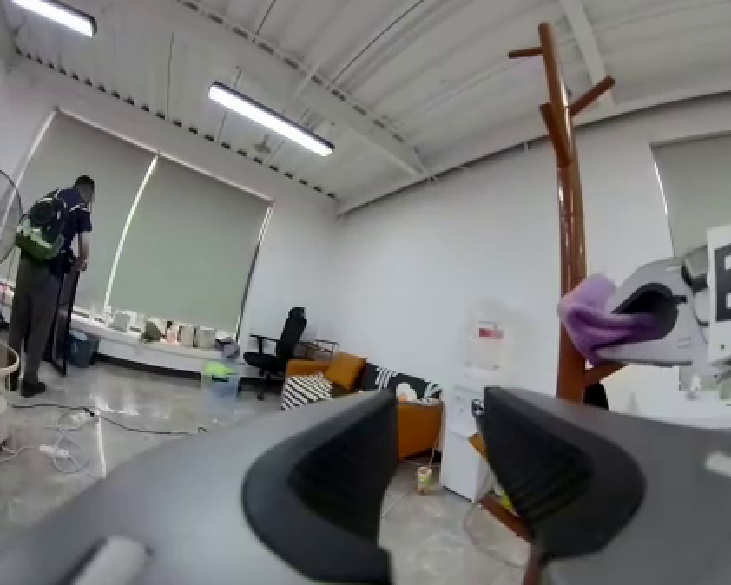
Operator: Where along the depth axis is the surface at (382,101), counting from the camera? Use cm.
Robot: 189.0 cm
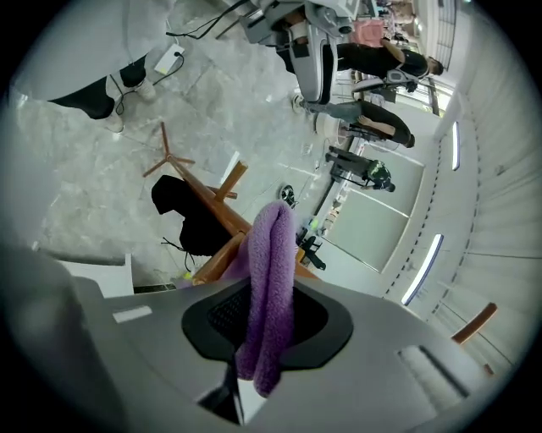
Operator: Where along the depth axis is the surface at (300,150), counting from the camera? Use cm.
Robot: 182.2 cm
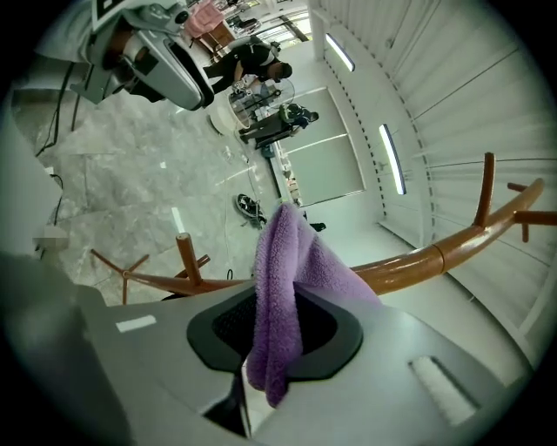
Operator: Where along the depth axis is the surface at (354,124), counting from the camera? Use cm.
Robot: 280.8 cm
